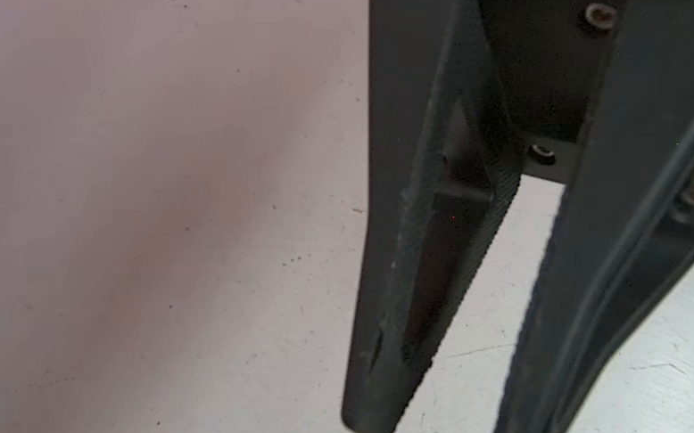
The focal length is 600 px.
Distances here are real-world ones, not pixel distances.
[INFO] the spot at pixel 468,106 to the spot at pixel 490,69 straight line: 0.011 metres.
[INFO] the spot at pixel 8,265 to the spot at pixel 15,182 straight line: 0.063 metres.
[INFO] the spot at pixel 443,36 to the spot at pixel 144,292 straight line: 0.380 metres.
